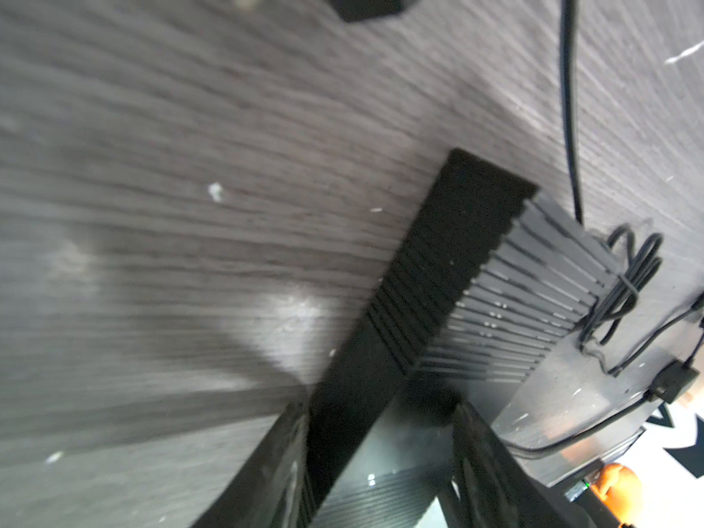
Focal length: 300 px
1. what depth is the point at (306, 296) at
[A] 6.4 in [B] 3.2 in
[B]
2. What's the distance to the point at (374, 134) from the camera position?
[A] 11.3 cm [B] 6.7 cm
[B]
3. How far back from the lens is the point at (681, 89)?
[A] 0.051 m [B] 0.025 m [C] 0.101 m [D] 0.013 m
[C]
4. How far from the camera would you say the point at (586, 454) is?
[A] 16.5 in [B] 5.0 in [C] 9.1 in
[A]
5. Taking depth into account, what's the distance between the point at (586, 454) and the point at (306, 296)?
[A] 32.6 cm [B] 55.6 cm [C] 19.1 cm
[B]
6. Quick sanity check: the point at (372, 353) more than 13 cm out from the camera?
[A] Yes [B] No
[B]
